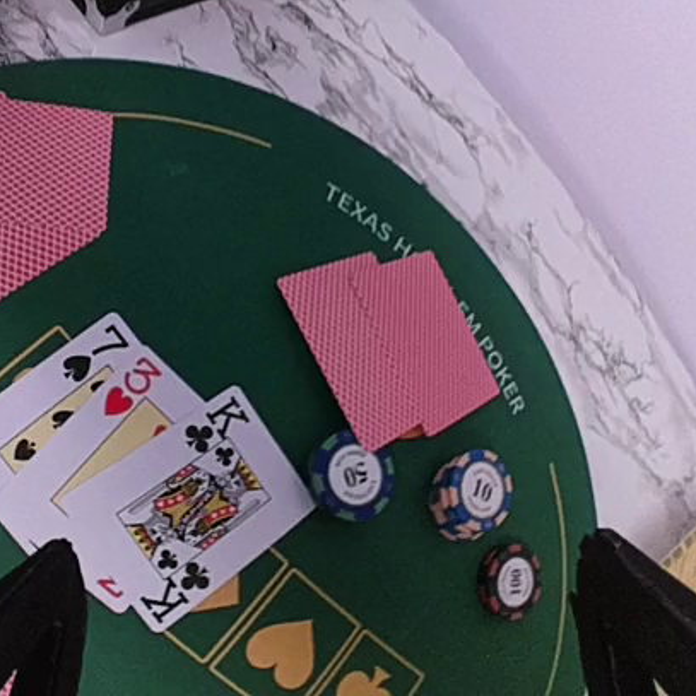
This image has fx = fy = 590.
The real-world length of the red-backed card at (406, 298) comes to approximately nine centimetres.
